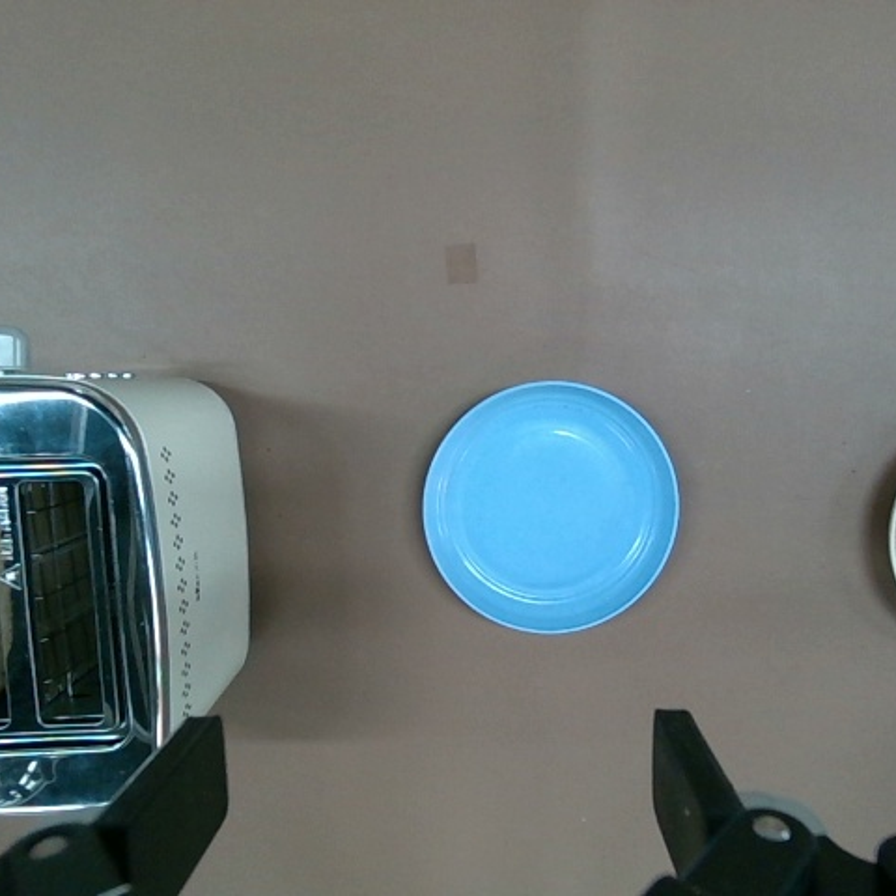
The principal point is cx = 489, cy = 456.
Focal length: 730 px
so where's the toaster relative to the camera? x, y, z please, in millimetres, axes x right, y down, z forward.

-209, 11, 389

